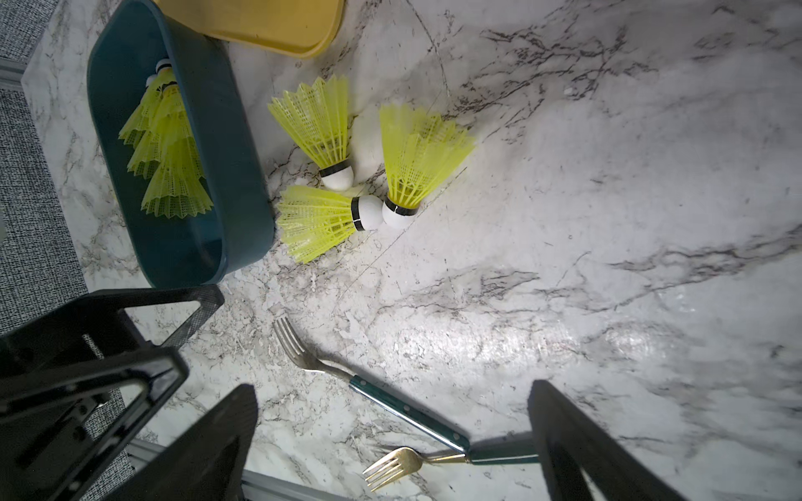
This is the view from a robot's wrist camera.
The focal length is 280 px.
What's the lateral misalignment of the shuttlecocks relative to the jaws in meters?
For the shuttlecocks: 0.210 m to the left.

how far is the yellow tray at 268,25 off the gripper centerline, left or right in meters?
Best guess: 0.114 m to the left.

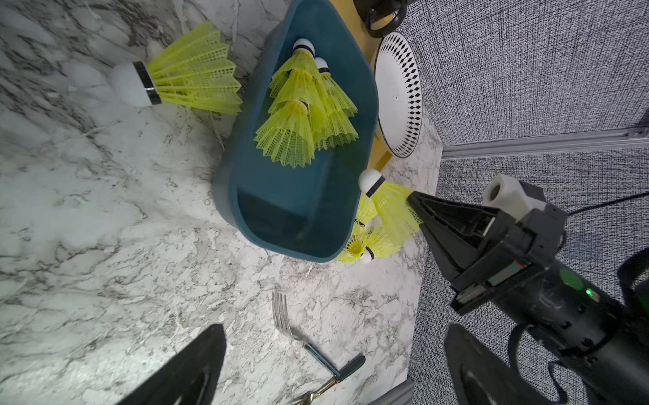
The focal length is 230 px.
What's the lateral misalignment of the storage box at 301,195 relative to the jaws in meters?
For the storage box at 301,195: 0.038 m to the left.

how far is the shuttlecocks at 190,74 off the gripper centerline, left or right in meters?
Best guess: 0.102 m to the left.

